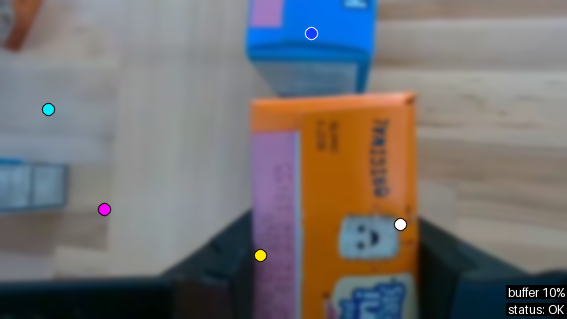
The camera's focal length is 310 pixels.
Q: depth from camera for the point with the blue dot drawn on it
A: 10.1 cm, roughly.
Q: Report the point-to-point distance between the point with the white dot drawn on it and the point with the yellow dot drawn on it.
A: approx 3.5 cm
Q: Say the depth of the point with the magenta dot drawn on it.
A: Somewhere near 30.8 cm.
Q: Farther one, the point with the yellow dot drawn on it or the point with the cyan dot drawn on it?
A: The point with the cyan dot drawn on it, it's more distant.
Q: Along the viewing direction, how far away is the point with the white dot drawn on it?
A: It's about 6.9 cm away.
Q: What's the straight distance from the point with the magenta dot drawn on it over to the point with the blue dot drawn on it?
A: Somewhere around 29.0 cm.
